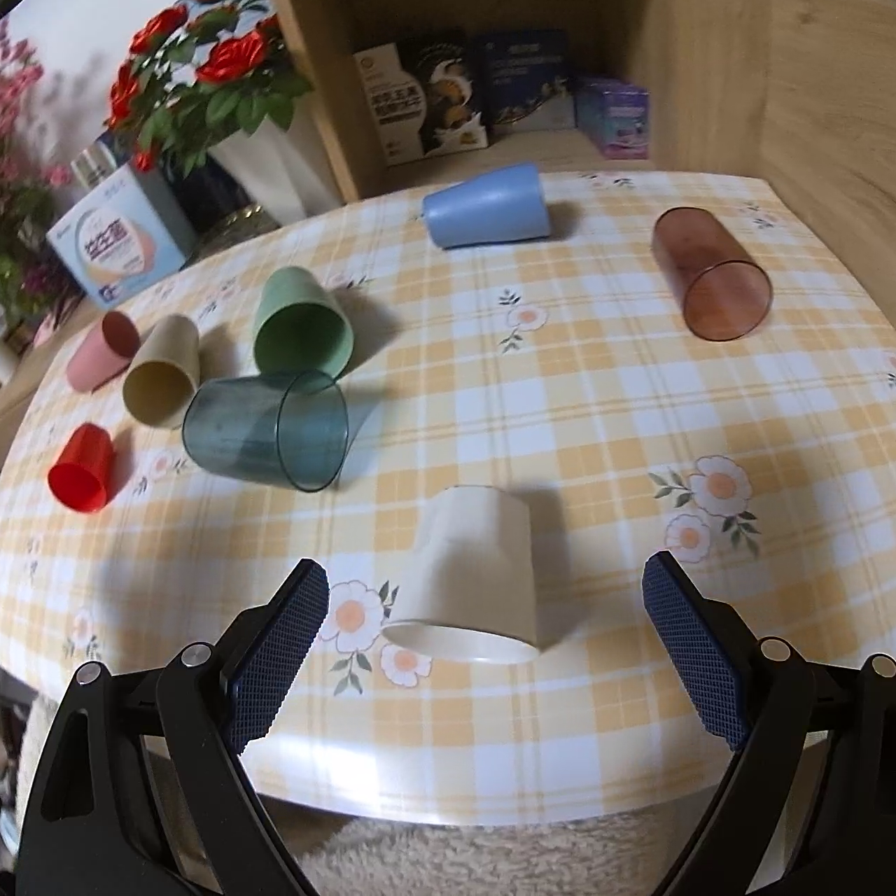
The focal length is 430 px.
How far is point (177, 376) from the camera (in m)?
0.322
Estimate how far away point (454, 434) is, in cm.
25.9
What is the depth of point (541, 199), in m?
0.307
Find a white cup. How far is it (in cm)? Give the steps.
Location: (471, 574)
Edge pixels: (403, 574), (533, 574)
Span in the image = 533 − 403 = 130 px
Physical span ≈ 5.2 cm
Distance from the camera = focal length × physical span / span in the image = 430 × 5.2 / 130 = 17.2 cm
